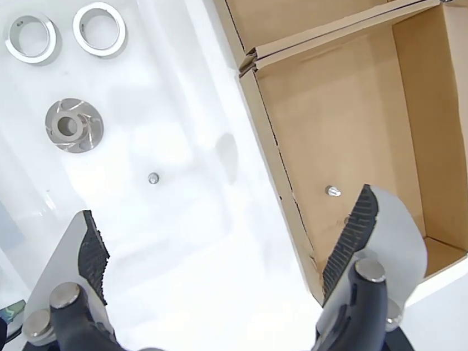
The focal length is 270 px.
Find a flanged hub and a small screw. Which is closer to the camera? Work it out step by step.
Flanged hub: at (73, 125), depth ≈ 26.8 cm
Small screw: at (333, 189), depth ≈ 35.2 cm
Depths: 26.8 < 35.2
Closer to the camera: flanged hub
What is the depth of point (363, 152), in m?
0.351
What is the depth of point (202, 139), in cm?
31.1
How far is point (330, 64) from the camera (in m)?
0.315
